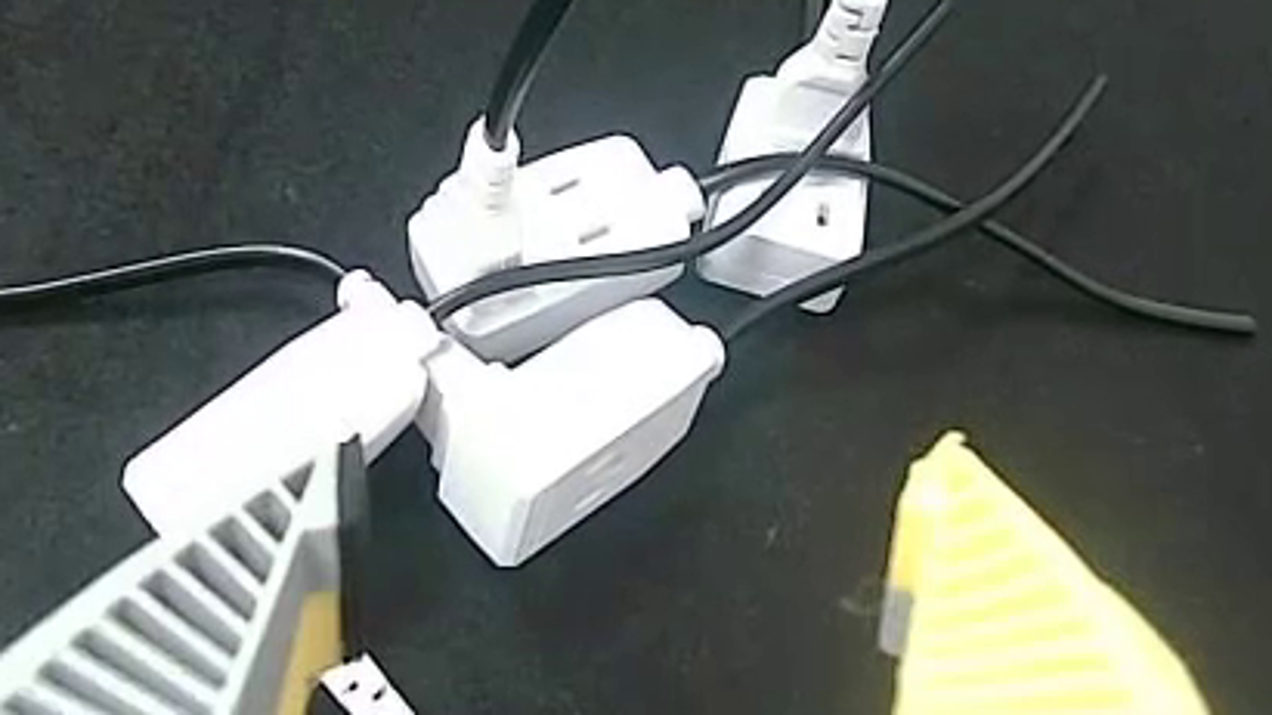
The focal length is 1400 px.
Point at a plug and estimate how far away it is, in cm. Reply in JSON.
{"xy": [536, 444], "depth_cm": 22.9}
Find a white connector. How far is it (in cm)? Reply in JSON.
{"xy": [812, 230], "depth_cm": 27.3}
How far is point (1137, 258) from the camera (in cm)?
30.7
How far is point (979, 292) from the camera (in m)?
0.295
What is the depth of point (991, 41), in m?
0.341
